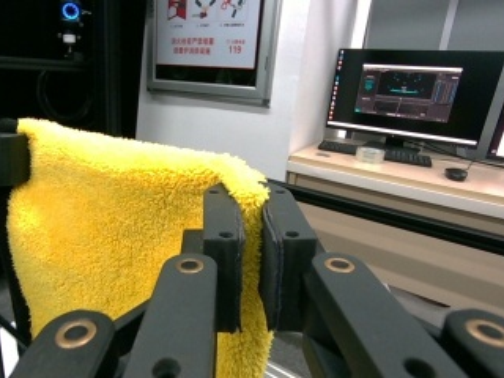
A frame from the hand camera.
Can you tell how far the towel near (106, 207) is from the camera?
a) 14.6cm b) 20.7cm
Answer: a
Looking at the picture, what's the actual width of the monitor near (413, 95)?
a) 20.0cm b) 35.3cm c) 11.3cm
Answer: b
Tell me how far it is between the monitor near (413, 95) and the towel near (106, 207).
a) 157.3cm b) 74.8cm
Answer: a
